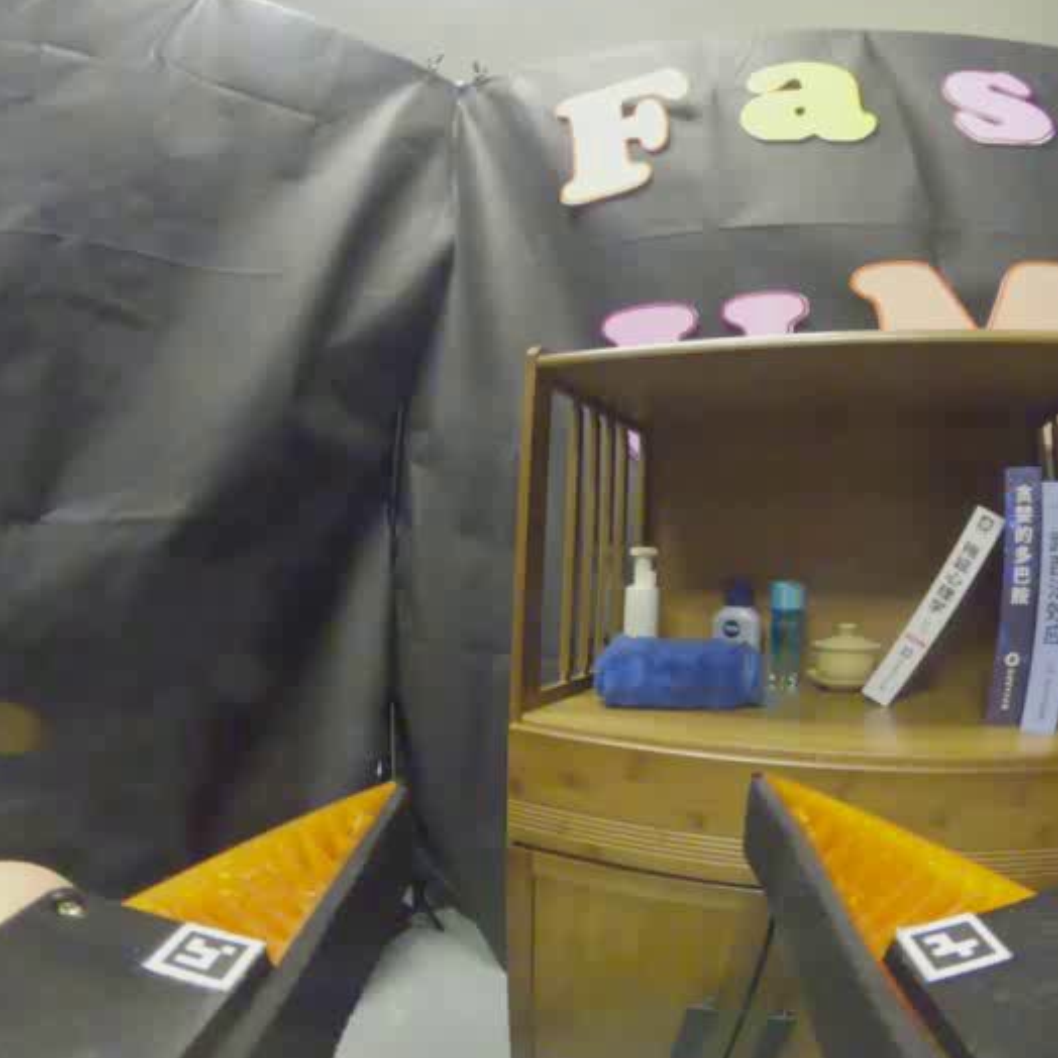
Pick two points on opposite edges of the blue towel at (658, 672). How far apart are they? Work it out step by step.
True size: about 16.6 cm
Edge pixels: (596, 671), (760, 675)
Size in the image = sqrt((760 - 596)^2 + (675 - 671)^2) = 164 px
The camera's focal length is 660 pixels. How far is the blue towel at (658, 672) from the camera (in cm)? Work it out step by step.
Distance from the camera = focal length * true size / size in the image = 660 * 16.6 / 164 = 66.8 cm
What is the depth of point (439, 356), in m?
1.021
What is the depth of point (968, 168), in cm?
80.5
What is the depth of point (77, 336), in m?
0.549
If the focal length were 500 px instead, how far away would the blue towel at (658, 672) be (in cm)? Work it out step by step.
Distance from the camera = focal length * true size / size in the image = 500 * 16.6 / 164 = 50.6 cm
